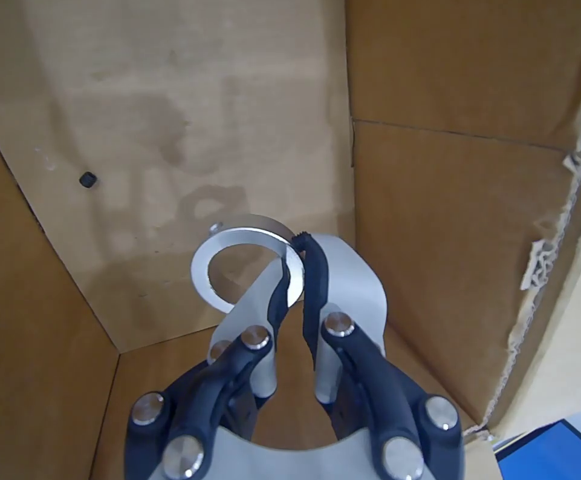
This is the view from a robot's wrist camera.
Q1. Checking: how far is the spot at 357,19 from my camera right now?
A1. About 170 millimeters from the camera.

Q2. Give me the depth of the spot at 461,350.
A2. Looks like 150 millimeters.

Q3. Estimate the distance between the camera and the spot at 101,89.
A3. The depth is 164 millimeters.

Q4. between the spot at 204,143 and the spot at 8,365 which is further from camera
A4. The spot at 204,143 is deeper.

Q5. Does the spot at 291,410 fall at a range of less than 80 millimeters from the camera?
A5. No.

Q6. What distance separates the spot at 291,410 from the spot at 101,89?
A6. ~218 millimeters

